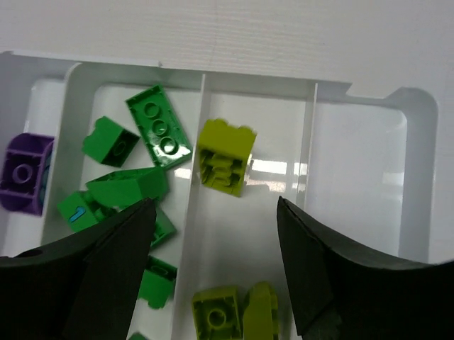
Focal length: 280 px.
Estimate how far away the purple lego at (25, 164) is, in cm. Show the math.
Physical size ≈ 5.9 cm
Opposite edges: (18, 210), (31, 134)
Size in pixels = √((31 - 18)² + (210 - 134)²) = 77 px
Depth = focal length × physical size / size in pixels = 280 × 5.9 / 77 = 21.5 cm
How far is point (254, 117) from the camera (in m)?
0.226
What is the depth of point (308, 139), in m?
0.210
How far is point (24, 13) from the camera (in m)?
0.259
